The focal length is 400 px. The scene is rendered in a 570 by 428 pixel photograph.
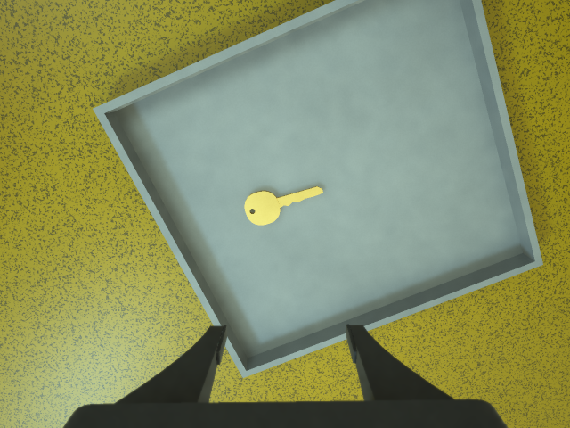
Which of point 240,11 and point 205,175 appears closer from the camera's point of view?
point 240,11

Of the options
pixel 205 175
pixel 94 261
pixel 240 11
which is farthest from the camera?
pixel 94 261

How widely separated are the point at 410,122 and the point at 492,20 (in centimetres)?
8.1

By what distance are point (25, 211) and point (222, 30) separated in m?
0.186

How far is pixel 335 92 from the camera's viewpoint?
0.859 feet

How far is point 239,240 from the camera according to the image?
0.292 metres

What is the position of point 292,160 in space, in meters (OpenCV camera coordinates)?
(0.006, -0.037, 0.275)

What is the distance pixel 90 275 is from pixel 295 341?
0.164 m

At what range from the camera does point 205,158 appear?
27.4cm

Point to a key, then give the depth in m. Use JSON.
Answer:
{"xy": [272, 204], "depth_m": 0.281}

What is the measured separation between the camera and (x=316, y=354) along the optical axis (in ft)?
1.072

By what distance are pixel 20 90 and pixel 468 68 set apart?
29.3 cm

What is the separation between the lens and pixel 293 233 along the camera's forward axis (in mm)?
291

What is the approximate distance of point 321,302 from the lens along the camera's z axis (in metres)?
0.309

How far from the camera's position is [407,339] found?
1.062ft

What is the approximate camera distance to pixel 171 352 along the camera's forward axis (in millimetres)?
324

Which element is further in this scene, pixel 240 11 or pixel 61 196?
pixel 61 196

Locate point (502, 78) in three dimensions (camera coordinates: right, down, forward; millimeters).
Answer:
(147, -91, 263)

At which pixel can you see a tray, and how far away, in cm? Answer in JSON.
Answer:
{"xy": [352, 135], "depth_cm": 27.0}
